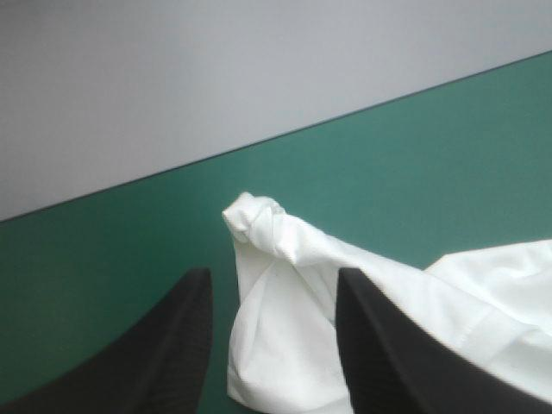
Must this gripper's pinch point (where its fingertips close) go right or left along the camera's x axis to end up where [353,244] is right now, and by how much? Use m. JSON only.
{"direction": "right", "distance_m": 0.063}

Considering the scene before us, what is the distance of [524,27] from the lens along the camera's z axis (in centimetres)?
45.2

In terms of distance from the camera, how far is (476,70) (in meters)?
0.429

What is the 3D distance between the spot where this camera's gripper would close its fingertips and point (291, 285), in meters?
0.208

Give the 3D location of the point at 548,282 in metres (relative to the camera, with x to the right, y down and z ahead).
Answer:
(0.201, 0.071, 0.314)

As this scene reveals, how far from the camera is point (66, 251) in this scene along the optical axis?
0.357 m

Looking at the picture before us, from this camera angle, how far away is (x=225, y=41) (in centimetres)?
47.1

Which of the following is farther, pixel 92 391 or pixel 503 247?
pixel 503 247

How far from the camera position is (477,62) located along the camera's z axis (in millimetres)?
434

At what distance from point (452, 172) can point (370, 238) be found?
96 mm

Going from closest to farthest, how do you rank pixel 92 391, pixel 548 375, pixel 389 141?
1. pixel 92 391
2. pixel 548 375
3. pixel 389 141

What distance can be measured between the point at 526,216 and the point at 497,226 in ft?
0.084

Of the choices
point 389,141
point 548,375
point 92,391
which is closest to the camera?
point 92,391

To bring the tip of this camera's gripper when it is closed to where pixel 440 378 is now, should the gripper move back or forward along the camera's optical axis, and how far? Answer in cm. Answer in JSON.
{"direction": "back", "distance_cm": 5.2}

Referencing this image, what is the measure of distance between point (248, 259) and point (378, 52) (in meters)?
0.263

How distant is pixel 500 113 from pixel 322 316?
0.252 m

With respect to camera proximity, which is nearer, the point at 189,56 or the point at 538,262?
the point at 538,262

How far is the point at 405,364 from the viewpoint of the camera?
0.072 m

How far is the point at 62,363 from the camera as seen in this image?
0.313 m

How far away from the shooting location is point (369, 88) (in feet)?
1.397

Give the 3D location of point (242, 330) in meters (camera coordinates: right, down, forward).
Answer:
(-0.021, 0.104, 0.305)

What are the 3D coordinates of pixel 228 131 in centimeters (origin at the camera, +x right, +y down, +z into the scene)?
(-4.3, -5.3, 41.2)

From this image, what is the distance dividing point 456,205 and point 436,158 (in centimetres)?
4.8

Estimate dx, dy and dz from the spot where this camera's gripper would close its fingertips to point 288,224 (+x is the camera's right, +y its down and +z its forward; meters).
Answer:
(0.011, -0.001, 0.218)

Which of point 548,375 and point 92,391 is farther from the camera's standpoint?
point 548,375

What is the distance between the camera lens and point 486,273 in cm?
32.0
